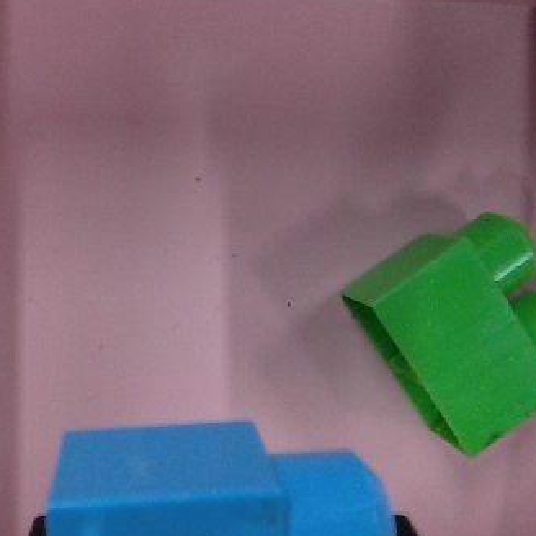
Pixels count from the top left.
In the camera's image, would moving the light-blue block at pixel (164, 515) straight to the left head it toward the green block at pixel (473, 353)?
no

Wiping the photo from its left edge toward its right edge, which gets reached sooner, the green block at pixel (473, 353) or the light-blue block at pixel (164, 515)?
the light-blue block

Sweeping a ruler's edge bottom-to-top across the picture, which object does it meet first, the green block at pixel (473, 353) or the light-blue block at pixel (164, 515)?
the light-blue block

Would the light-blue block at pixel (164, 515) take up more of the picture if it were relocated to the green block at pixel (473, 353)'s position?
no

